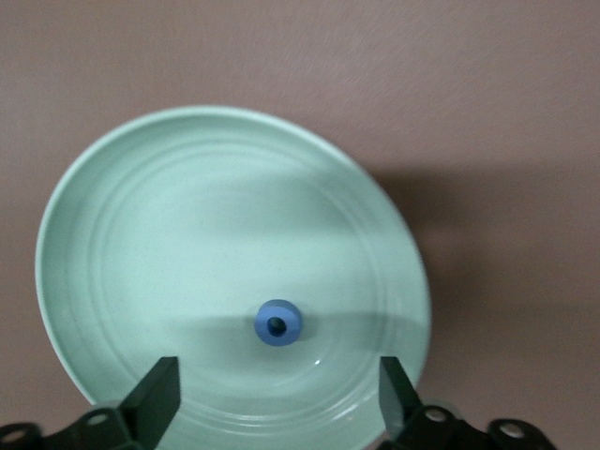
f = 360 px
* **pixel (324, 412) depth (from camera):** 19.9 cm.
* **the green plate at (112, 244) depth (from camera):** 19.6 cm.
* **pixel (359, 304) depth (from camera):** 18.5 cm.
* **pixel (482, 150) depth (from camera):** 16.3 cm.
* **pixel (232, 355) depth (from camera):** 20.6 cm.
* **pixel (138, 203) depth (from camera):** 18.9 cm.
